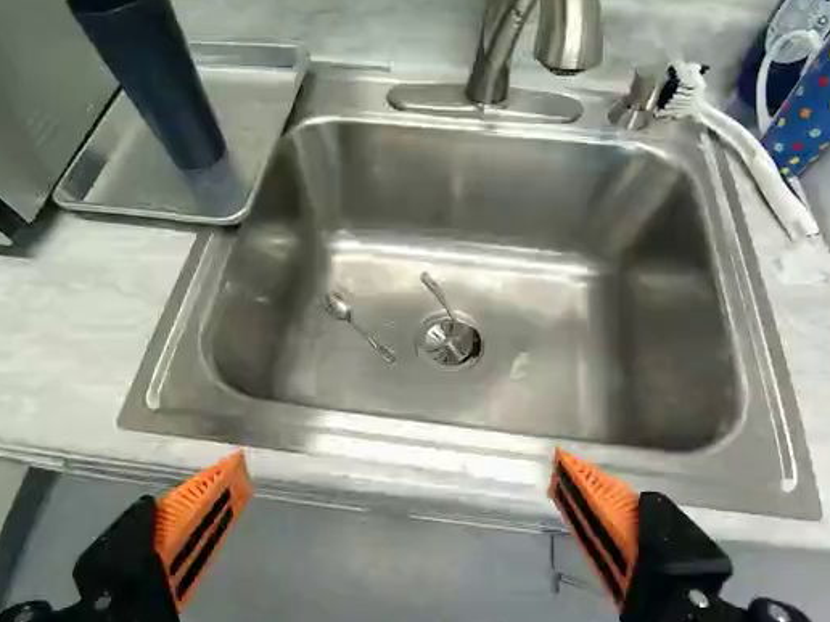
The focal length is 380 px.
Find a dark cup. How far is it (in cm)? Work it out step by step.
Location: (155, 76)
Edges: (122, 88), (187, 49)
Size in pixels = √((187 − 122)² + (88 − 49)²) = 76 px
Physical size ≈ 7.7 cm
Distance from the camera = focal length × physical size / size in pixels = 380 × 7.7 / 76 = 38.5 cm
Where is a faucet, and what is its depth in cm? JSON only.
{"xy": [570, 20], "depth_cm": 27.1}
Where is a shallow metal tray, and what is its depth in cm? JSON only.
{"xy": [124, 200], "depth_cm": 46.3}
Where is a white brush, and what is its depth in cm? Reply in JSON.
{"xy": [761, 174], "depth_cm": 44.8}
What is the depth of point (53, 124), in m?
0.417
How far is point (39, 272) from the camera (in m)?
0.424
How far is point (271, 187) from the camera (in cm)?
48.2
